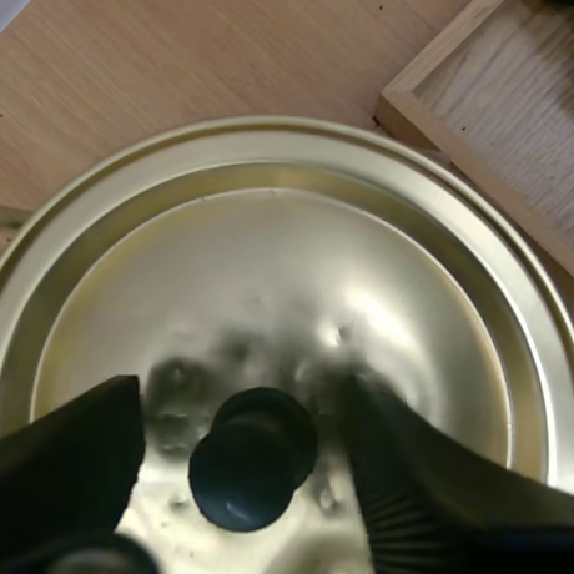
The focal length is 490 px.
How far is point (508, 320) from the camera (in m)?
0.13
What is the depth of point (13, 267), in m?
0.13
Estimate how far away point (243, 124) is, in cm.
12.9
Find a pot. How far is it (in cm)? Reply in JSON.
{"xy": [235, 255], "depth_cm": 13.3}
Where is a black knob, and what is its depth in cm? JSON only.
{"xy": [257, 454], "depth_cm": 9.9}
